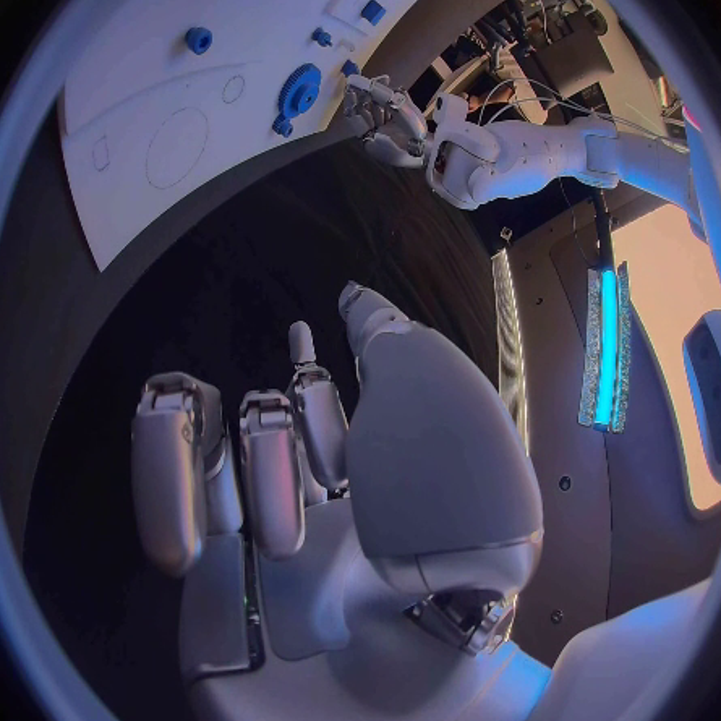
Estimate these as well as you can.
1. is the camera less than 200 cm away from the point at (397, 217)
yes
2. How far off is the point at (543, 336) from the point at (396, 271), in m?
1.793 m
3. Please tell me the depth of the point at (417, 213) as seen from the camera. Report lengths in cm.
141.0 cm
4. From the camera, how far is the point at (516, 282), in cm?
247.2 cm
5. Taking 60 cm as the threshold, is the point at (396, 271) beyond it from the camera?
yes
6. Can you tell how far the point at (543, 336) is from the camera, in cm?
173.3 cm
